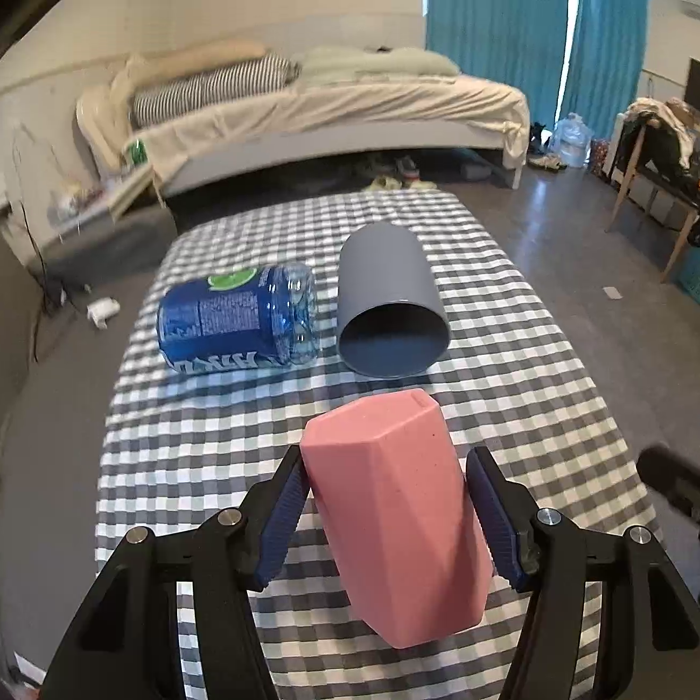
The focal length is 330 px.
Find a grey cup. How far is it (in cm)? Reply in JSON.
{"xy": [392, 322], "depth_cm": 24.9}
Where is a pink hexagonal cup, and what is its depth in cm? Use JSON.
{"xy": [404, 536], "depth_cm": 9.1}
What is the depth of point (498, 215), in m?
1.37
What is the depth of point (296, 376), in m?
0.23
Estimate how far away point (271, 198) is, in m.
1.50
